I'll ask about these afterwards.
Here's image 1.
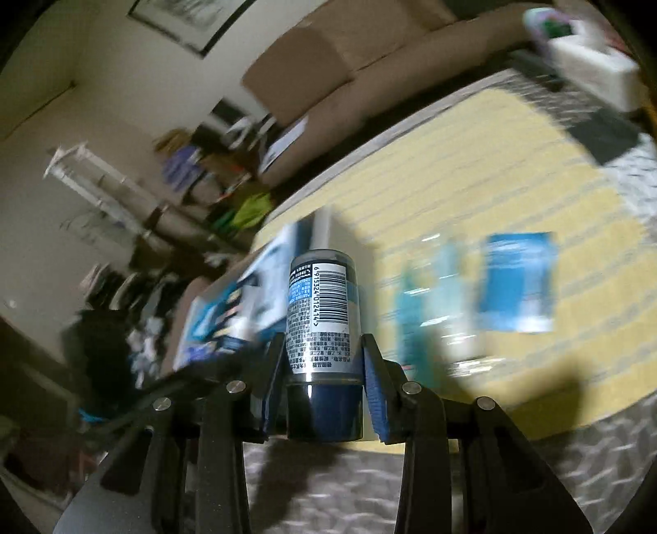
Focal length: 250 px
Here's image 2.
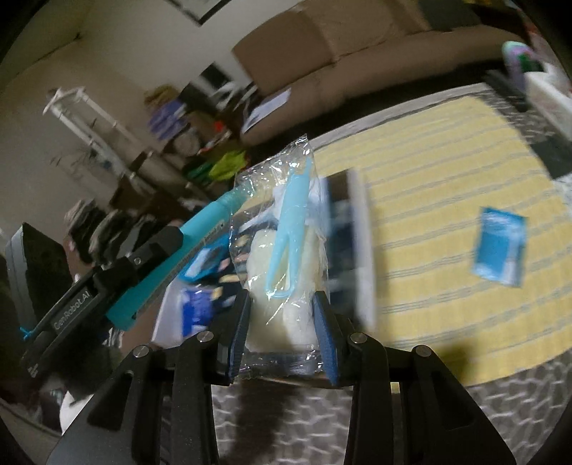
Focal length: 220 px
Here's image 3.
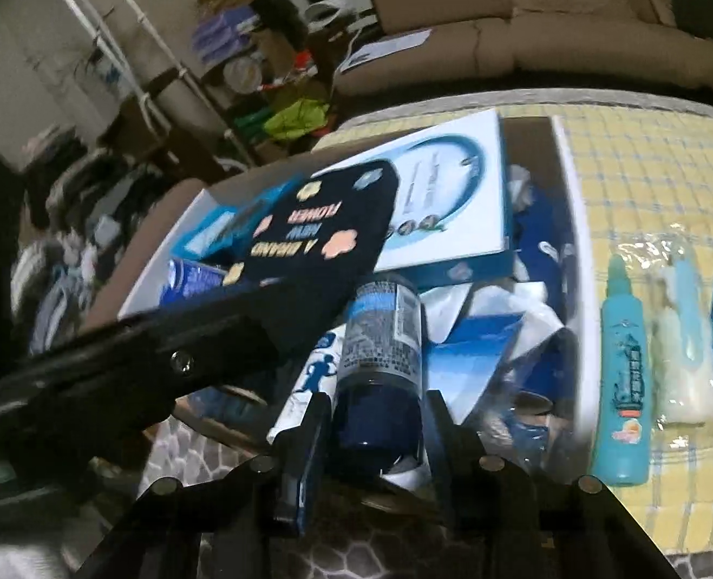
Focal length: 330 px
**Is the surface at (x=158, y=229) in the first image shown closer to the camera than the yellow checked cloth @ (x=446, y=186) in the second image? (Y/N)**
N

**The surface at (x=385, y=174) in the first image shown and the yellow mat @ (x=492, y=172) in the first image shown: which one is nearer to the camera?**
yellow mat @ (x=492, y=172) in the first image shown

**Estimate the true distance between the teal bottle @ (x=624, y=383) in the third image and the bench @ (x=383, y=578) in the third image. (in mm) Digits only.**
197

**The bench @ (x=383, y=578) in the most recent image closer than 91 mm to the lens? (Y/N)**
N

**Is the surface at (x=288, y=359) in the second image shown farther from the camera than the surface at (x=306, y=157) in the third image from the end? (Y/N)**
N

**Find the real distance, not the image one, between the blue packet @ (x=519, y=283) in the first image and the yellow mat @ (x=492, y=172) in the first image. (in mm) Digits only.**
168

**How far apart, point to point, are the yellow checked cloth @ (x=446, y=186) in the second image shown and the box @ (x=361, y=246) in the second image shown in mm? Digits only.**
220

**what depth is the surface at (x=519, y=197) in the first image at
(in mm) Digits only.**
224

